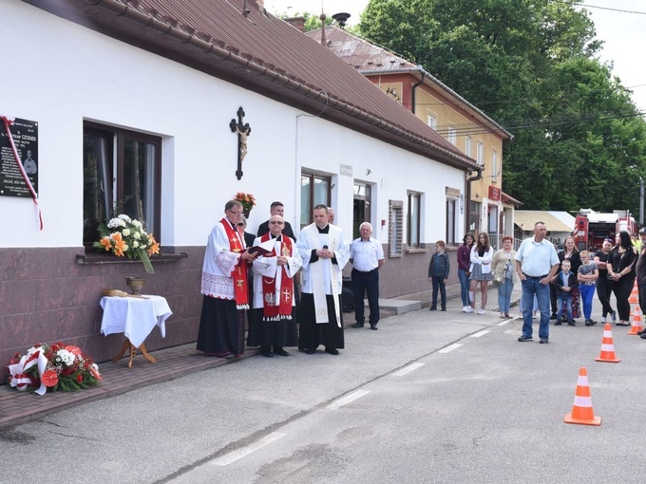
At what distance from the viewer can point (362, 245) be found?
12.9 m

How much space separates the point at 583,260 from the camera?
1450cm

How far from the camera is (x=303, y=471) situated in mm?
5101

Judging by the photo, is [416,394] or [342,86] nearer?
[416,394]

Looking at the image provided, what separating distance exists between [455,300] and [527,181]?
1039 inches

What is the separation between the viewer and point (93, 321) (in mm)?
8354

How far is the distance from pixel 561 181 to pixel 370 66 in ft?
69.9

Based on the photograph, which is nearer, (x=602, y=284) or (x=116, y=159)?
(x=116, y=159)

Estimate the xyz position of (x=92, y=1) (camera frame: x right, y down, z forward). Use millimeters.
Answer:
(-2374, -2481, 7749)

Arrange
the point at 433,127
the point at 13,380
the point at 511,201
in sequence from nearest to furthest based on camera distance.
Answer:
the point at 13,380 < the point at 433,127 < the point at 511,201

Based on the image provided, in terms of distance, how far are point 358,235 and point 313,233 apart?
701 cm

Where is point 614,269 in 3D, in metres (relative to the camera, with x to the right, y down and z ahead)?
(5.46, 0.53, 14.14)

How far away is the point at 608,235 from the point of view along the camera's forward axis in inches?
1502

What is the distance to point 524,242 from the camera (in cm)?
1179

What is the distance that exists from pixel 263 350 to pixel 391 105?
542 inches

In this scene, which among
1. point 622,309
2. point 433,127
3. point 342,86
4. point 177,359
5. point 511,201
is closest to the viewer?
point 177,359

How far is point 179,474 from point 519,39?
40485mm

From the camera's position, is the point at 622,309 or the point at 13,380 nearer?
the point at 13,380

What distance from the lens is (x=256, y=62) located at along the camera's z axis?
1111cm

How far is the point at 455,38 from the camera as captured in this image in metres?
36.9

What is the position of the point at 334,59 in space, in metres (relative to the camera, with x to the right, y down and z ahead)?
(0.34, -5.23, 21.53)

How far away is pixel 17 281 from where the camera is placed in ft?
24.1

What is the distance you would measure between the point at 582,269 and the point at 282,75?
22.8ft
